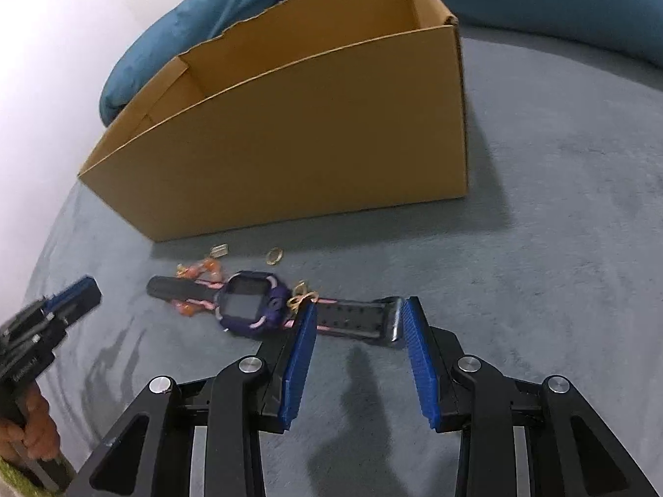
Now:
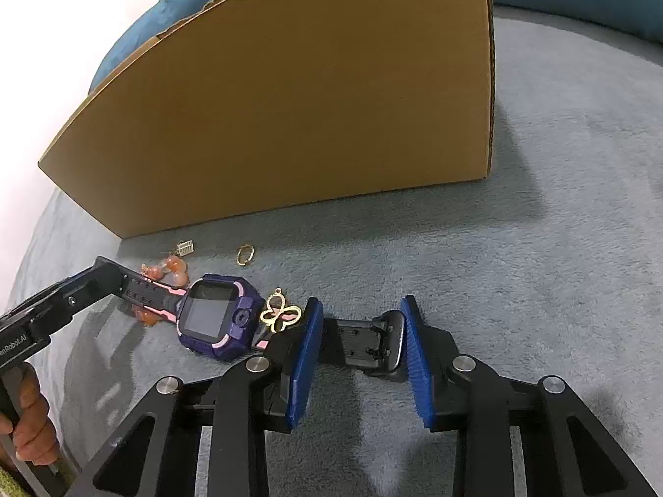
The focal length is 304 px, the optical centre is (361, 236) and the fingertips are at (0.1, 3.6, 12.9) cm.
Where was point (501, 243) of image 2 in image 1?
[476, 246]
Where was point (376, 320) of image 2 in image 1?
[378, 302]
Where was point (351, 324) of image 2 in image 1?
[358, 304]
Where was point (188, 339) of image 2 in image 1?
[228, 322]
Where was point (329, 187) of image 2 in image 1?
[342, 201]
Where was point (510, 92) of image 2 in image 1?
[493, 120]
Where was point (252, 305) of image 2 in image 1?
[284, 294]
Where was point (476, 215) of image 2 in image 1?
[457, 225]
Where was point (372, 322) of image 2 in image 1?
[375, 303]
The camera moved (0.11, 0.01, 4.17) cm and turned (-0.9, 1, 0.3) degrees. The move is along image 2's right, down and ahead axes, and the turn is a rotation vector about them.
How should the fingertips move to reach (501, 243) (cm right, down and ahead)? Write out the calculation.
Same point in image 1: (476, 246)
Lens distortion: too large to triangulate
Depth ≈ 12.3 cm
Right of the camera ≈ 6.1 cm
Down from the camera ≈ 0.3 cm
Offset = (right, down, depth) - fingertips = (6.1, 0.3, 12.3) - (0.1, 3.6, 12.9) = (6.0, -3.3, -0.6) cm
Between the fingers? no
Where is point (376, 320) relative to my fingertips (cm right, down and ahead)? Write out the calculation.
Same point in image 1: (378, 302)
Lens distortion: small
Corrected for the turn = (378, 302) rotated by (0.9, -1, -0.3) degrees = (373, 297)
Disparity in y = 297 - 320 = -23 px
Pixels from centre = 297 - 236 = 61 px
Depth = (focal length × move down - pixels from centre × move ahead) / disparity = (304 × 0.01 - 61 × 4.17) / (-23) = (3.04 - 254.37) / (-23) = -251.33 / (-23) = 10.9 cm
Right of the camera = (x - centre x) × depth / focal length = (376 - 361) × 10.9 / 304 = 0.5 cm
Down from the camera = (y - centre y) × depth / focal length = (320 - 236) × 10.9 / 304 = 3.0 cm
Offset = (right, down, depth) - fingertips = (0.5, 3.0, 10.9) - (0.1, 3.6, 12.9) = (0.4, -0.6, -2.0) cm
Between the fingers? maybe
